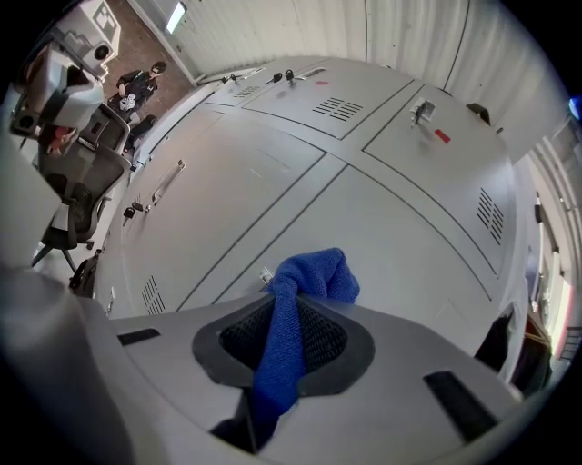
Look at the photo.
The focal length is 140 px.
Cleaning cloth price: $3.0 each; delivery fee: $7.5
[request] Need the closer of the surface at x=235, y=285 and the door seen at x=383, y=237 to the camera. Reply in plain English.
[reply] Checking the surface at x=235, y=285 against the door seen at x=383, y=237, the one with less depth is the door seen at x=383, y=237.
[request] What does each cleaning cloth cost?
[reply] $3.0
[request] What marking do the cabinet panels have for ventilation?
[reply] They have groups of short, dark parallel slots.
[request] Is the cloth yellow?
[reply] No, it's blue.
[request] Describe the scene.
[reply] A fisheye view shows a blue cloth at the gripper, in front of pale grey metal cabinets with handles and vents. Office chairs and a person in dark clothes are at the upper left. A corrugated white surface is at the top.
